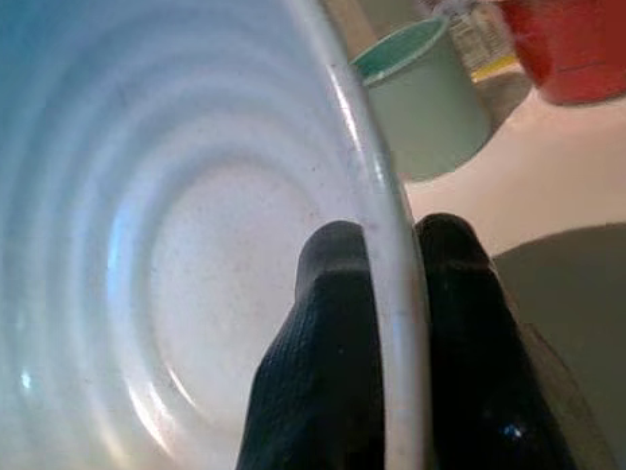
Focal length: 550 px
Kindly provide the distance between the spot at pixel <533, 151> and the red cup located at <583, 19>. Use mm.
77 mm
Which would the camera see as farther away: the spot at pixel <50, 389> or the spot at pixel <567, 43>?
the spot at pixel <567, 43>
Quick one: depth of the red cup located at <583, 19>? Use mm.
274 mm
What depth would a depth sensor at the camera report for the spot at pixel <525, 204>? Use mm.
280 mm
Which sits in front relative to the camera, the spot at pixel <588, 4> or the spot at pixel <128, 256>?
the spot at pixel <128, 256>
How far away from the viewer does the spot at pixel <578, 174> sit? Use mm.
272 mm
